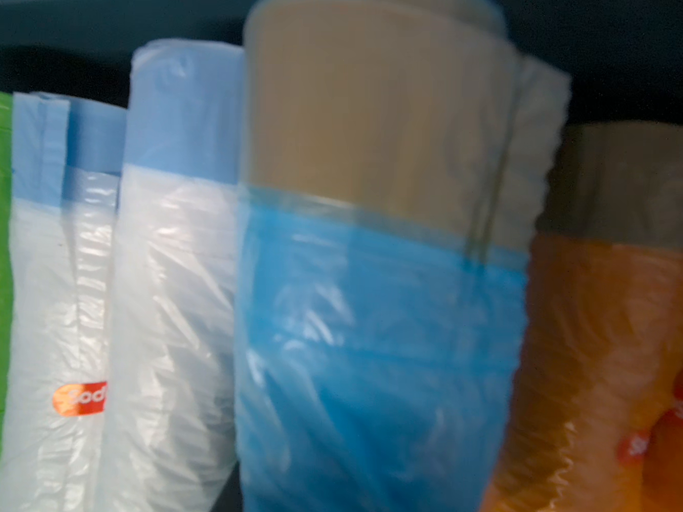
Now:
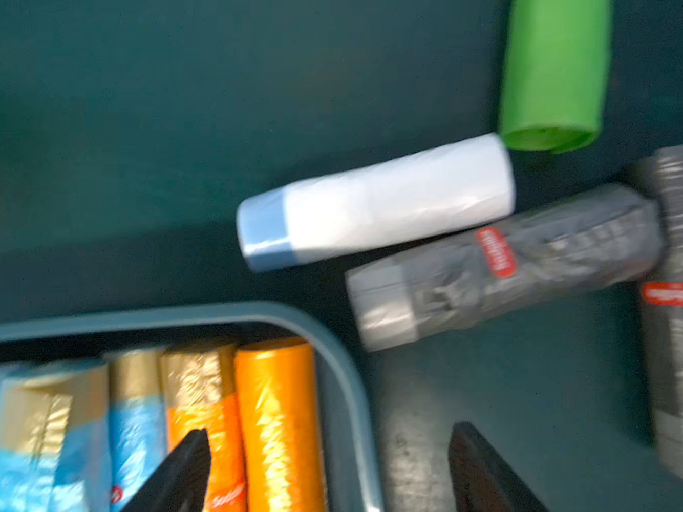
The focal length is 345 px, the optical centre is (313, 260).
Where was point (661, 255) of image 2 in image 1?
out of view
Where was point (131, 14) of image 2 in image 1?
out of view
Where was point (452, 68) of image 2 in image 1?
out of view
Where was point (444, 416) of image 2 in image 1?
out of view
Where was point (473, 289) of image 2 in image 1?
out of view
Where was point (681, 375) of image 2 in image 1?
out of view
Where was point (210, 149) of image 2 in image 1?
out of view
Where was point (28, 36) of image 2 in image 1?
out of view
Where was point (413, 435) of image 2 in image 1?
out of view
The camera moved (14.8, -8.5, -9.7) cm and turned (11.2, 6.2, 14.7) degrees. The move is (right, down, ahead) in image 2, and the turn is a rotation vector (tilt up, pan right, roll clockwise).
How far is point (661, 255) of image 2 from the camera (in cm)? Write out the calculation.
Same point in image 1: out of view, so can't triangulate
Depth by eye ~ 16.8 cm
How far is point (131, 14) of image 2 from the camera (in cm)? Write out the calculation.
Same point in image 1: out of view, so can't triangulate
Depth by eye ~ 26.7 cm
